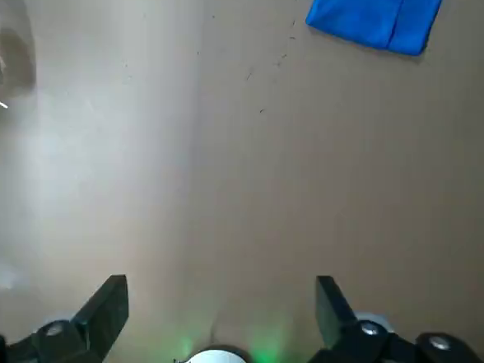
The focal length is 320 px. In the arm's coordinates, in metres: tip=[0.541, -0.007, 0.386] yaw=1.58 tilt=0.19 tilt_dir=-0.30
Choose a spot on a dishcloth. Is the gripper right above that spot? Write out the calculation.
Dishcloth: pixel (382, 5)
Going straight down, the gripper lands at: (249, 132)
Offset right in the picture ~ 0.186 m
Offset up in the picture ~ 0.181 m
Picture right, in the arm's axes = (cos(yaw), sin(yaw)) = (cos(1.58), sin(1.58)) = (-0.009, 1.000)
Picture up, in the arm's axes = (-sin(yaw), cos(yaw)) = (-1.000, -0.009)
Move = offset right * picture right + offset up * picture up = 0.186 * (-0.009, 1.000) + 0.181 * (-1.000, -0.009) = (-0.183, 0.184) m
New position = tip + move = (0.541, -0.007) + (-0.183, 0.184) = (0.358, 0.177) m
Length of the move = sqrt((-0.183)**2 + 0.184**2) = 0.260 m
Lined up (within 0.02 m)? 0.260 >= 0.02, so no
